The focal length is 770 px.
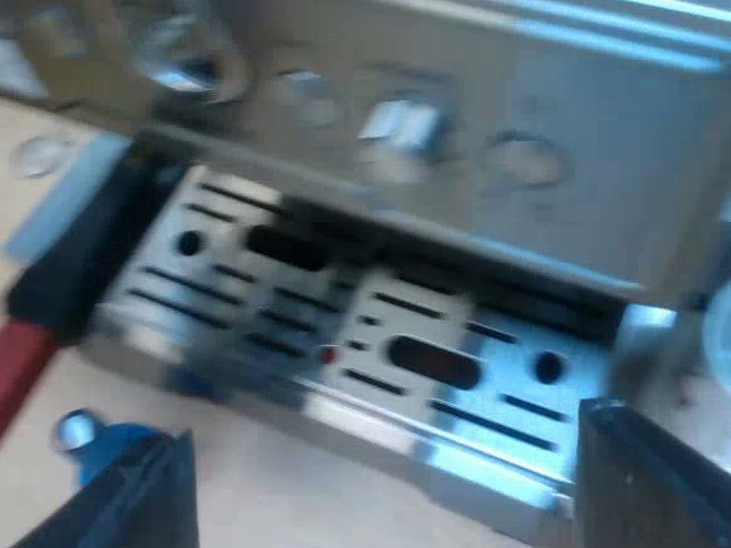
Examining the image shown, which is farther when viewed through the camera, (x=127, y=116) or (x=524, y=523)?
(x=524, y=523)

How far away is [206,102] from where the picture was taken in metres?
0.237

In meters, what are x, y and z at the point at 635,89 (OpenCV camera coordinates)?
(0.057, -0.039, 0.168)

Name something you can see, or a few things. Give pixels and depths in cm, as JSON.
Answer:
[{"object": "handle", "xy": [76, 270], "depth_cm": 29.1}, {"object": "blue tamper", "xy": [107, 442], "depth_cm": 40.2}, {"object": "drip tray", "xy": [367, 346], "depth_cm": 41.4}]

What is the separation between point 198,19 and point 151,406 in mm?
316

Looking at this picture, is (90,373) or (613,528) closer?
(613,528)

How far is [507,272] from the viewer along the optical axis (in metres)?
0.427

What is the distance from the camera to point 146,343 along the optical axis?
1.422 ft

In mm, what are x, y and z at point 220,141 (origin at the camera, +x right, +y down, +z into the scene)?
(-47, -43, 252)

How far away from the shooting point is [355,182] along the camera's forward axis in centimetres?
23.9

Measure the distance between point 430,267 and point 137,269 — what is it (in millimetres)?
172

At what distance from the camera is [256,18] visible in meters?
0.198

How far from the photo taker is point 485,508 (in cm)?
39.1

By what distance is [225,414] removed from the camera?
46.4cm

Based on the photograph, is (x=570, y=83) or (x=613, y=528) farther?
(x=570, y=83)

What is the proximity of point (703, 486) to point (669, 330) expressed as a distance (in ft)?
1.128

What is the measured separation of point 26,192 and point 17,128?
0.164 feet

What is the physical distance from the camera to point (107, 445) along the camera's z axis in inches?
15.90
